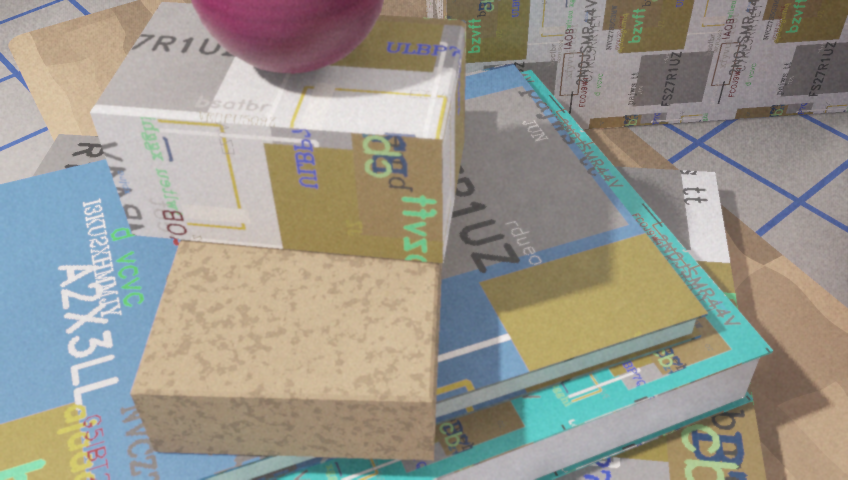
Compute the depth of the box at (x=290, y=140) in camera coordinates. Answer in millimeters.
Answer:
around 196 mm
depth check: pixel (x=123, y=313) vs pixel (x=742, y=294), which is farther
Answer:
pixel (x=742, y=294)
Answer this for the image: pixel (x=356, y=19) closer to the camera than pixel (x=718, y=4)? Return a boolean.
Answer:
true
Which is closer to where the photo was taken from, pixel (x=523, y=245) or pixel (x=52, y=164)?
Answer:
pixel (x=523, y=245)
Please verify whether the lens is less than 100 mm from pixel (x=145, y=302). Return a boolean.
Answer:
false
